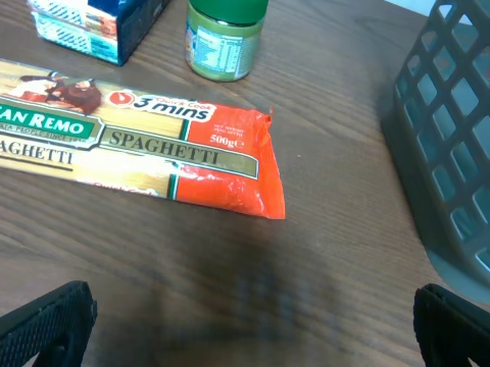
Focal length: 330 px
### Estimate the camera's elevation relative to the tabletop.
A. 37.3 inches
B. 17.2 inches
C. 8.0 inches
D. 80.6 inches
C

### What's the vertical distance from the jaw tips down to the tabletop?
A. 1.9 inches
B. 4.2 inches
B

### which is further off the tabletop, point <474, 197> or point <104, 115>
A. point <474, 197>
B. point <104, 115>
A

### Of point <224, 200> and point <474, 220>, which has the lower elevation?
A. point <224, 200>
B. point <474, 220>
A

